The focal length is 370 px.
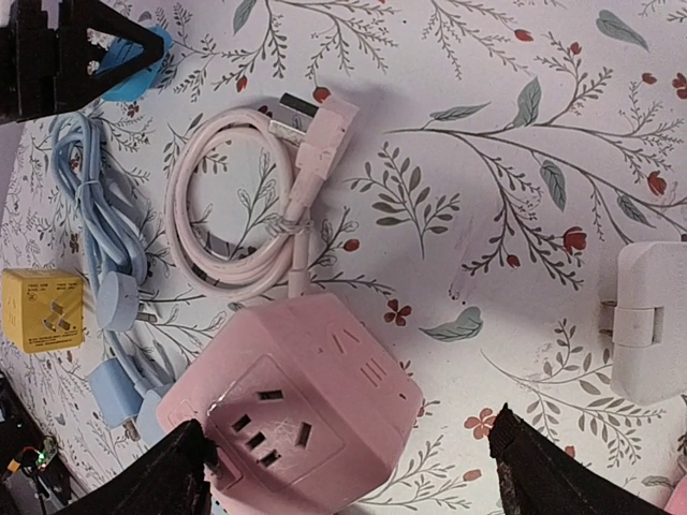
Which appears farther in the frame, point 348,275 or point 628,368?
point 348,275

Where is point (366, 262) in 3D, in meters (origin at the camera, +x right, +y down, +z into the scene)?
(0.010, 0.003, 0.172)

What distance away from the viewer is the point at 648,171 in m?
0.127

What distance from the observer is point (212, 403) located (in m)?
0.093

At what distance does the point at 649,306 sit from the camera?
0.336ft

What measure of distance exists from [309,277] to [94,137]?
0.221m

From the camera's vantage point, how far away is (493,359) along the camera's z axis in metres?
0.151

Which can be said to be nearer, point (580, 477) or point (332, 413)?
point (580, 477)

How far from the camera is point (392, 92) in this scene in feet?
0.555

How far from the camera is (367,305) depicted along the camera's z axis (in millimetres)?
171

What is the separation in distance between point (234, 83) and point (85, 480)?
15.81 inches

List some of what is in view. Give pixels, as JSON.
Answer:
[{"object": "coiled pink cable", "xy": [242, 215]}]

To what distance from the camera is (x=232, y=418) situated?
0.091m

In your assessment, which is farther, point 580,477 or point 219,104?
point 219,104

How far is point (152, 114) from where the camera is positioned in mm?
227

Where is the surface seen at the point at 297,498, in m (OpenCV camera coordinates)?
(-0.013, 0.066, 0.084)

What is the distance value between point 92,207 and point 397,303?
8.35 inches

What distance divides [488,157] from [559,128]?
1.51 inches
